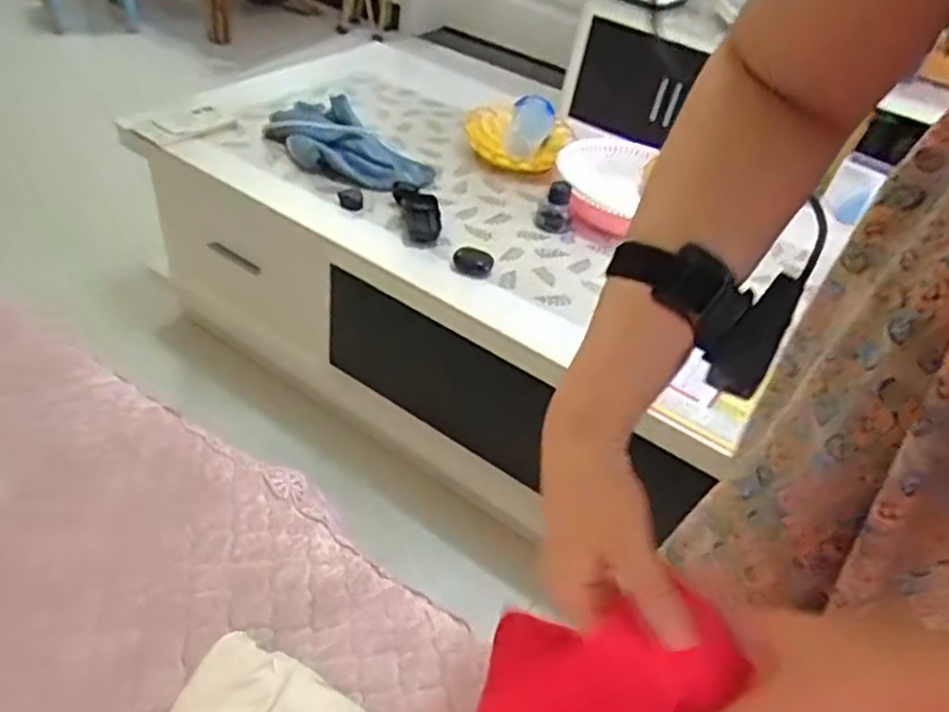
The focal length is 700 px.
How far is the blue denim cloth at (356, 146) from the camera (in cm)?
120.2
